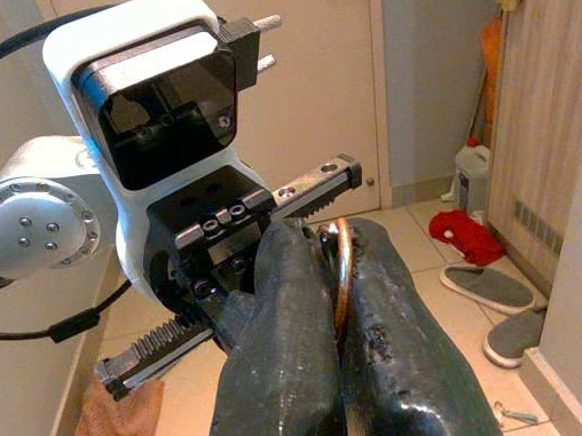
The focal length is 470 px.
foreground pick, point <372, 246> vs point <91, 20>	point <372, 246>
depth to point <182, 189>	16.2 cm
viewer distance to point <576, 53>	91.0 cm
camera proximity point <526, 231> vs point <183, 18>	point <183, 18>
